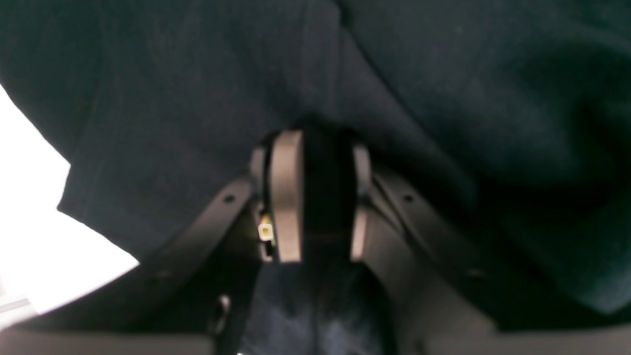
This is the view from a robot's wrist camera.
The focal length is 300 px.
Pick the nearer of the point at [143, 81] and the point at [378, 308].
The point at [378, 308]

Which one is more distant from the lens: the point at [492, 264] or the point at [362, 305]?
The point at [362, 305]

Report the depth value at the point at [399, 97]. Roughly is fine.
101 mm

